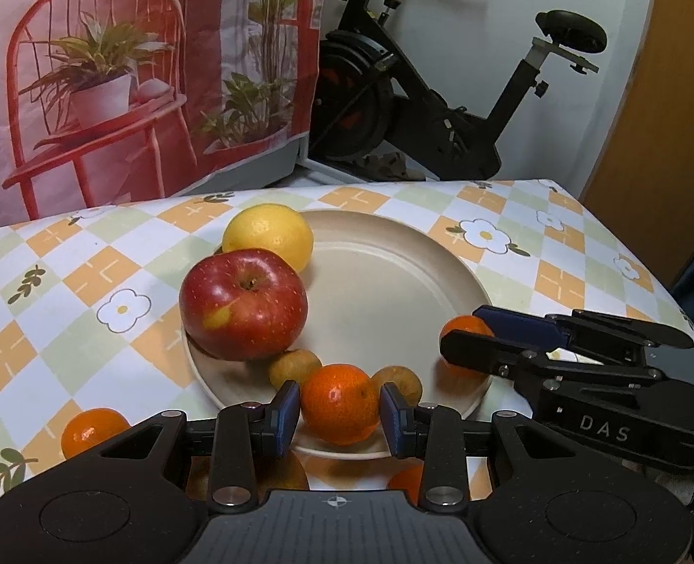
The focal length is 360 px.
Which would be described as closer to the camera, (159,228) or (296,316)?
(296,316)

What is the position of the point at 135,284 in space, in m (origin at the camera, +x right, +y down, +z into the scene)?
(-0.163, 0.000, 0.245)

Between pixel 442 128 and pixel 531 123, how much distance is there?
441 millimetres

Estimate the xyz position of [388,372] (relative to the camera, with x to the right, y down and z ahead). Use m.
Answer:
(0.022, 0.046, 0.182)

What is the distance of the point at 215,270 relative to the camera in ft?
0.569

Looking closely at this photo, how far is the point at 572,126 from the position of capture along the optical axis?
1.034 meters

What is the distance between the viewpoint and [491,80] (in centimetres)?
109.7

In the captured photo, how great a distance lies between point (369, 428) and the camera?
0.157 m

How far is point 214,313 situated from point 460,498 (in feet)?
0.457

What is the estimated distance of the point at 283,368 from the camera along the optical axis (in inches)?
7.15

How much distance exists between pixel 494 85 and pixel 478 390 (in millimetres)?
1295

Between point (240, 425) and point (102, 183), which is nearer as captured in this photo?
point (240, 425)

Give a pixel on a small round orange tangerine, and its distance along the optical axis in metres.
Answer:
(340, 403), 0.155 metres

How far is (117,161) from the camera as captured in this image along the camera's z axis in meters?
0.645

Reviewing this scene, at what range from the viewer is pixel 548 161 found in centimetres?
116.8

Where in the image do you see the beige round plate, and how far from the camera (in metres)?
(393, 278), 0.273 metres

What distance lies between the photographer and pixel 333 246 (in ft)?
0.942

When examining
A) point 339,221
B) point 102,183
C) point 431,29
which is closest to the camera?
point 339,221

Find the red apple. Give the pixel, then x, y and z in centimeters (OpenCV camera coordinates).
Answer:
(243, 303), at (-5.0, 1.0, 16.8)

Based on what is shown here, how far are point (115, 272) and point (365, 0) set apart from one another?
45.69 inches
